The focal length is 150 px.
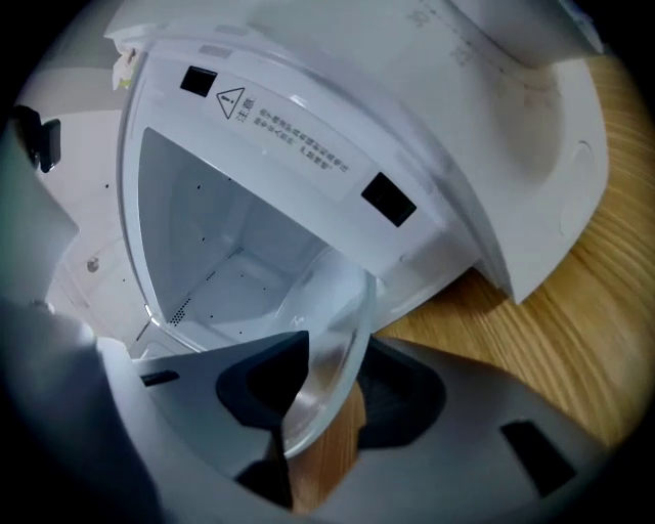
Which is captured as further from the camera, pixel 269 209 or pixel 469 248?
pixel 269 209

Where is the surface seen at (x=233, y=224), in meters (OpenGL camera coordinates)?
(-0.210, 0.072, -0.293)

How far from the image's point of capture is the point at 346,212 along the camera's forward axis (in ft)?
0.204

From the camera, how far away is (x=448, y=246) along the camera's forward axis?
2.61 inches

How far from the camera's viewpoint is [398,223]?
0.207 ft

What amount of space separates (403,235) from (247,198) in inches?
12.48

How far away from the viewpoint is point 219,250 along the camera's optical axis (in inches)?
11.15

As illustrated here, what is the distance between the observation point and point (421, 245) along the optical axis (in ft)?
0.222

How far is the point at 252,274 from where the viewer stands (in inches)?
13.88

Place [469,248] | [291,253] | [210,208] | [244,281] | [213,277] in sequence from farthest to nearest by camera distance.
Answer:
[291,253], [244,281], [213,277], [210,208], [469,248]

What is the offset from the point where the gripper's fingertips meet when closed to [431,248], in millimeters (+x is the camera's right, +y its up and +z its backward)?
(55, 58, 39)

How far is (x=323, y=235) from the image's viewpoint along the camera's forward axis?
0.227 ft

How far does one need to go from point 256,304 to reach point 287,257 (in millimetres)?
136

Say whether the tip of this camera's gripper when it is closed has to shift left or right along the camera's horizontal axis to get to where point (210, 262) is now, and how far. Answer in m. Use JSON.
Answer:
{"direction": "left", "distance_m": 0.236}

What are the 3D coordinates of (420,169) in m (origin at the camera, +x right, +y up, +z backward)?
(0.033, 0.034, -0.050)

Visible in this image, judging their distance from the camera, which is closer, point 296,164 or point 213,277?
point 296,164

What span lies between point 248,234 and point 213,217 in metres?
0.134

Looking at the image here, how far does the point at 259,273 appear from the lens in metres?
0.365

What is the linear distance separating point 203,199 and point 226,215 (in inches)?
3.39

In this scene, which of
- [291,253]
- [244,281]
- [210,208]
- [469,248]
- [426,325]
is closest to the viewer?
[469,248]

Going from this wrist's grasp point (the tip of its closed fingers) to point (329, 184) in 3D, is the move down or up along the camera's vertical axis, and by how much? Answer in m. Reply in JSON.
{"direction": "up", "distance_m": 0.081}

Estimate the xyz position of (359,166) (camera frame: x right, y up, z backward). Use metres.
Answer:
(0.010, 0.034, -0.052)

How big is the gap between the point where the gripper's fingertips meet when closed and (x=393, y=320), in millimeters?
52

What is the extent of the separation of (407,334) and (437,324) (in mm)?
25

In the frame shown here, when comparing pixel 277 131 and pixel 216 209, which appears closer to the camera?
pixel 277 131

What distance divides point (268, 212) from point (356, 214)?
1.002ft

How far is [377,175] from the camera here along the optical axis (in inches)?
2.08
